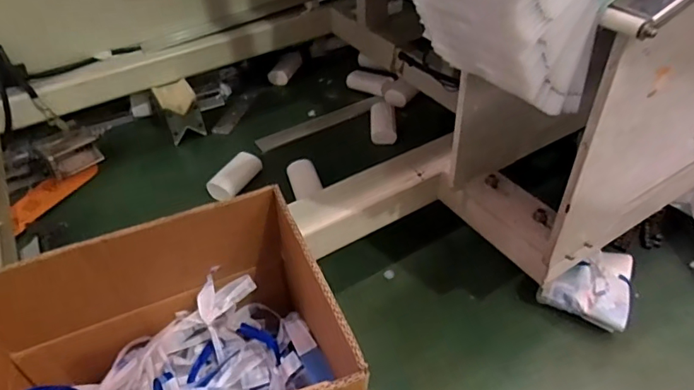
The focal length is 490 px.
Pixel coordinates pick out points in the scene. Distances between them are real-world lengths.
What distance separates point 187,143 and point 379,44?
596 mm

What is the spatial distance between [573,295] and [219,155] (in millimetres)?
909

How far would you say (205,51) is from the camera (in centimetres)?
131.5

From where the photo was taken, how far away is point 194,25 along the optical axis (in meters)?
1.370

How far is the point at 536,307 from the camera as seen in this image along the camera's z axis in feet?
2.865

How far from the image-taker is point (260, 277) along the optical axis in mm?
640

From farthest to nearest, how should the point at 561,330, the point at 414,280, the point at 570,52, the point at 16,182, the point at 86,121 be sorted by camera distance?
1. the point at 86,121
2. the point at 16,182
3. the point at 414,280
4. the point at 561,330
5. the point at 570,52

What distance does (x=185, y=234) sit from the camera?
544 mm

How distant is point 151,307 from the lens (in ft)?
1.959

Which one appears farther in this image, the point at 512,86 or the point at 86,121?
the point at 86,121

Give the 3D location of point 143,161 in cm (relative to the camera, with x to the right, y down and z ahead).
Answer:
(-52.2, -8.7, 124.6)

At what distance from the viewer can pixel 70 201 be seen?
1.127 metres

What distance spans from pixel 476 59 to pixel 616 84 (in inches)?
5.58

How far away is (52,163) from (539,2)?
46.45 inches

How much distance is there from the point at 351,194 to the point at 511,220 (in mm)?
264

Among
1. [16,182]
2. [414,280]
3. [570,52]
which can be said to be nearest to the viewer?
[570,52]

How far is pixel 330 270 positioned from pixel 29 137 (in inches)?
35.50

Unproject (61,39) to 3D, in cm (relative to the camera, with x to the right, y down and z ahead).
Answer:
(-70.6, -38.5, 120.1)

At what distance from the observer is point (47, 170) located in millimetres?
1210

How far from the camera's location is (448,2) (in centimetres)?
45.0

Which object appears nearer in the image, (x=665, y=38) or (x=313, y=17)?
(x=665, y=38)

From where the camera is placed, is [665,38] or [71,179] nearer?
[665,38]

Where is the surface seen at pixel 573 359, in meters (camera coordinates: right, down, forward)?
(0.371, 0.269, 0.794)
